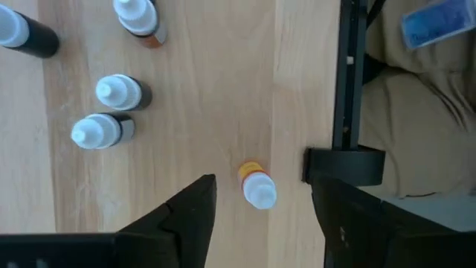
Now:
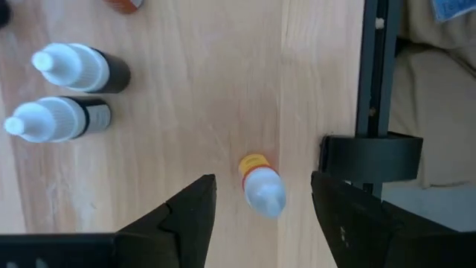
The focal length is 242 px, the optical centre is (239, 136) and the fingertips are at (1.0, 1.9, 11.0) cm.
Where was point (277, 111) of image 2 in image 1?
[269, 127]
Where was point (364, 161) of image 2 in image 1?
[339, 170]
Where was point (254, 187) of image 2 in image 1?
[251, 189]
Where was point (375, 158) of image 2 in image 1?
[348, 167]
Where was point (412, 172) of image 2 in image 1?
[377, 179]
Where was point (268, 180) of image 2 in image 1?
[262, 181]
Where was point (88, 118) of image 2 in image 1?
[122, 131]
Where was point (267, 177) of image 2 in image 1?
[261, 179]
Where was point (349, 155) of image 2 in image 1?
[327, 165]
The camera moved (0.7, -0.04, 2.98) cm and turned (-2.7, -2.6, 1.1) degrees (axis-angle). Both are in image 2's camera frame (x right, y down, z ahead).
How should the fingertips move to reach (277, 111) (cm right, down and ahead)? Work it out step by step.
Match in image 1: (269, 127)
Lens distortion: small
Corrected for the turn = (269, 127) rotated by (2.7, 2.6, -1.1) degrees = (280, 115)
Parallax in y = 115 − 111 = 4 px, too small to triangulate
Estimated depth ≈ 13.1 cm
Right of the camera = (x − centre x) × depth ÷ focal length = (277 − 239) × 13.1 ÷ 242 = 2.1 cm
Down from the camera = (y − centre y) × depth ÷ focal length = (111 − 136) × 13.1 ÷ 242 = -1.4 cm
From the fingertips = (right, down, depth) − fingertips = (2.1, -1.4, 13.1) − (1.0, 1.9, 11.0) = (1.1, -3.3, 2.1) cm
Between the fingers? no
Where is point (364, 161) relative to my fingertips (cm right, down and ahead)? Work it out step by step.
Match in image 1: (339, 170)
Lens distortion: small
Corrected for the turn = (339, 170) rotated by (2.7, 2.6, -1.1) degrees = (352, 157)
Parallax in x = 352 − 364 = -12 px
Pixels from centre = 352 − 239 = 113 px
Depth = (focal length × move right − pixels from centre × move ahead) ÷ parallax = (242 × 0.7 − 113 × 2.98) ÷ (-12) = (169.4 − 336.74) ÷ (-12) = -167.34 ÷ (-12) = 13.9 cm
Right of the camera = (x − centre x) × depth ÷ focal length = (364 − 239) × 13.9 ÷ 242 = 7.2 cm
Down from the camera = (y − centre y) × depth ÷ focal length = (161 − 136) × 13.9 ÷ 242 = 1.4 cm
From the fingertips = (right, down, depth) − fingertips = (7.2, 1.4, 13.9) − (1.0, 1.9, 11.0) = (6.2, -0.5, 2.9) cm
Between the fingers? no
